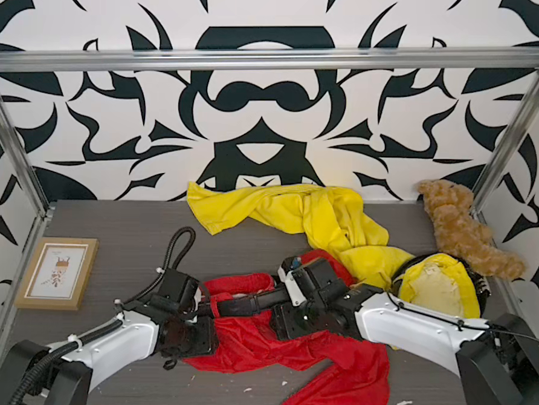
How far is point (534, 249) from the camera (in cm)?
103.7
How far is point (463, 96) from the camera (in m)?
1.032
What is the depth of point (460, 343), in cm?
51.9
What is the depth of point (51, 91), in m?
1.006
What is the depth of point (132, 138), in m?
1.113
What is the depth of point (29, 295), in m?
1.033
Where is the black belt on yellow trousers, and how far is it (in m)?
(484, 295), 1.019 m
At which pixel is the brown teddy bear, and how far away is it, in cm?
(458, 230), 106.9 cm
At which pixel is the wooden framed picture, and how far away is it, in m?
(57, 275), 1.066 m
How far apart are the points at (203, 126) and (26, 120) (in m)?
0.411
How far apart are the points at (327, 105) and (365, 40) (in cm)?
15.9
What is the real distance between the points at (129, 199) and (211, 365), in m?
0.548
